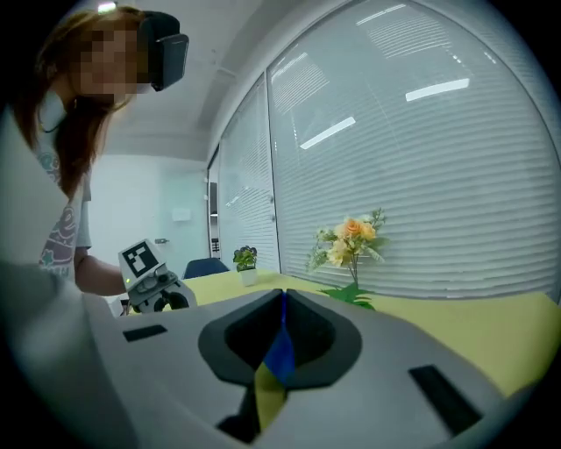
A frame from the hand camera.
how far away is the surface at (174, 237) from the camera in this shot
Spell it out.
One hundred eighty-five centimetres.

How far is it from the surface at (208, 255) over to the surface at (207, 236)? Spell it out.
Thirty-five centimetres.

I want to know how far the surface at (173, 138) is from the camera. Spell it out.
One hundred eighty-five centimetres.

